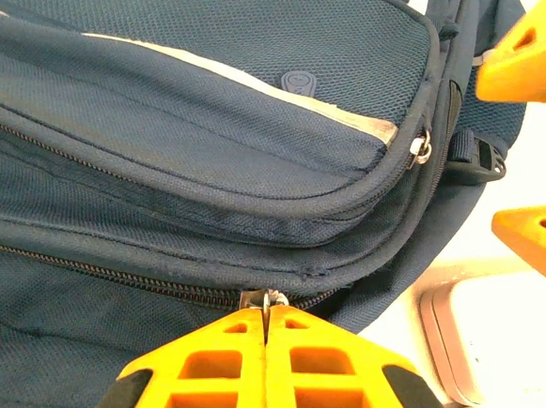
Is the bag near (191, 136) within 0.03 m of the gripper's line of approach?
no
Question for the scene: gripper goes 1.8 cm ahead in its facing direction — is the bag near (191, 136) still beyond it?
yes
